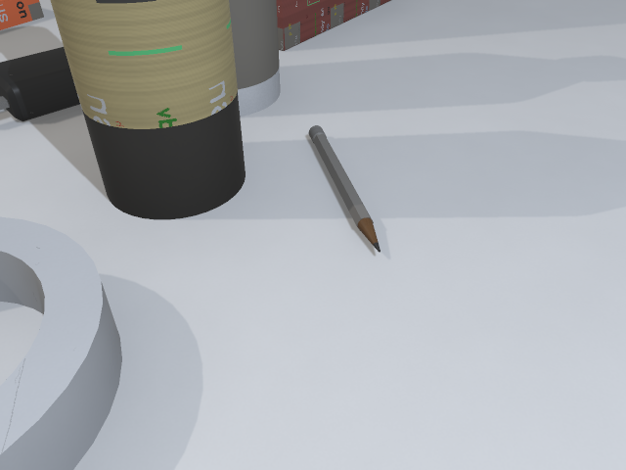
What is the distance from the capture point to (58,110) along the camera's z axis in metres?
0.294

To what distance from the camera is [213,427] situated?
148 mm

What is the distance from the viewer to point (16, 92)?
27.5 centimetres

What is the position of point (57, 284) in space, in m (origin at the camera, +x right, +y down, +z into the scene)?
(-0.072, 0.014, 0.157)

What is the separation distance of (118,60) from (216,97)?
3.6cm

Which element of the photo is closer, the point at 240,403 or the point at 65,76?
the point at 240,403

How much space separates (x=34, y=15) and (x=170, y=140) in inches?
11.71

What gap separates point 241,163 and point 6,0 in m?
0.285

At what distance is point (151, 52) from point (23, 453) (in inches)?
4.80

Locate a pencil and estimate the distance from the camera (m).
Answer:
(344, 185), 0.227 m

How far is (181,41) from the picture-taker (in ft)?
0.595

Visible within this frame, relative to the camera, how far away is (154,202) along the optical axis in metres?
0.215

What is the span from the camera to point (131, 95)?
0.187 metres

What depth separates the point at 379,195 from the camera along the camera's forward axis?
23.3 centimetres

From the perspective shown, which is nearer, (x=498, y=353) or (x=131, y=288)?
(x=498, y=353)

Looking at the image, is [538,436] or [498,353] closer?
[538,436]

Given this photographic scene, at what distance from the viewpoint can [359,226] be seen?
0.687 ft

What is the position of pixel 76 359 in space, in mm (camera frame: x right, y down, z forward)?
(-58, 31, 136)
